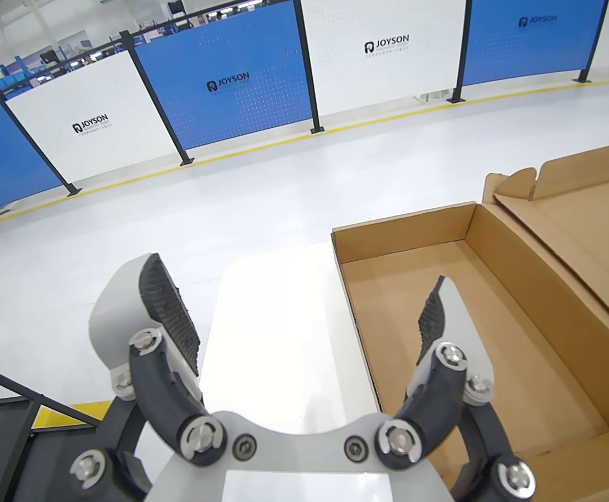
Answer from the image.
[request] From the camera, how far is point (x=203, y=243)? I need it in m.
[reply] 1.75 meters
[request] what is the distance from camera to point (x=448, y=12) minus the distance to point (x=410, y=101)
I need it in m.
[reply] -0.60 meters
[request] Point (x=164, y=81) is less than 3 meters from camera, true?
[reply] yes
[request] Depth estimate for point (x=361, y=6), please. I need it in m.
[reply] 2.24 meters
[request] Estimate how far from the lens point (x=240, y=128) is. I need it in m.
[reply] 2.67 meters
